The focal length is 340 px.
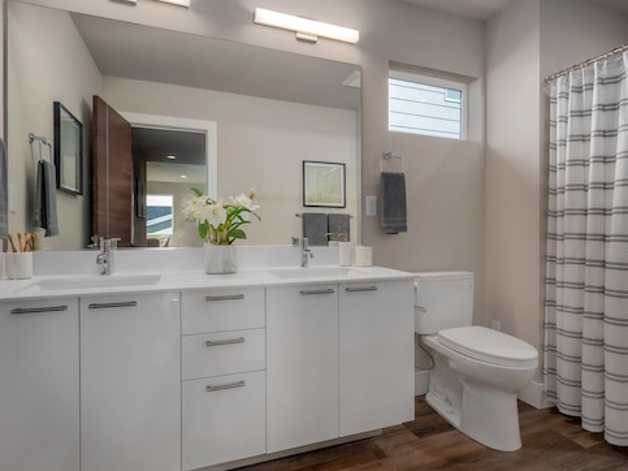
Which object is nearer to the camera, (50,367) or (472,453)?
(50,367)

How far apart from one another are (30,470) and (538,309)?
8.44 feet

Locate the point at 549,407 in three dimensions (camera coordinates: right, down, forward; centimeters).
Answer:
(147, 107, 209)

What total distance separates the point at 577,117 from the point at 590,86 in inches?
6.8

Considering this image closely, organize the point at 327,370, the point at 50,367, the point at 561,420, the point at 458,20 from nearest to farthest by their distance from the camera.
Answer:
the point at 50,367 < the point at 327,370 < the point at 561,420 < the point at 458,20

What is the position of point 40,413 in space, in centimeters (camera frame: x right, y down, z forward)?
(-96, 62, 125)

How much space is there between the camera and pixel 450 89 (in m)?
2.54

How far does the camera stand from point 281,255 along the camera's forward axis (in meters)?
2.04

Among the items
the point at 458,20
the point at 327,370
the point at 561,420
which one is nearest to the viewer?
the point at 327,370

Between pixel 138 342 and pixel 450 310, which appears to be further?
pixel 450 310

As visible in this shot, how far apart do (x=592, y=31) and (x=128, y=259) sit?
3219 mm

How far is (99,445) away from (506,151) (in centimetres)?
272

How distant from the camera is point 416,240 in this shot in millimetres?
2308

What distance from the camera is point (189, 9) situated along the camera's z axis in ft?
6.01

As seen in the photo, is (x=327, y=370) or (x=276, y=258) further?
(x=276, y=258)

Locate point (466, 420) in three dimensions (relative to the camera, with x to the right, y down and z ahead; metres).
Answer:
(0.83, 1.00, 1.84)

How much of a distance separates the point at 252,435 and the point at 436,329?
120 centimetres

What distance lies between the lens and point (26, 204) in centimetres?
162

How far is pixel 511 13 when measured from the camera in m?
2.24

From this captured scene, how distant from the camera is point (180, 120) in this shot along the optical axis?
186 centimetres

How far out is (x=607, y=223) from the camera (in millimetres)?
1784

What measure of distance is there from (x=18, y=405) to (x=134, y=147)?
119 cm

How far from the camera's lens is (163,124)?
72.4 inches
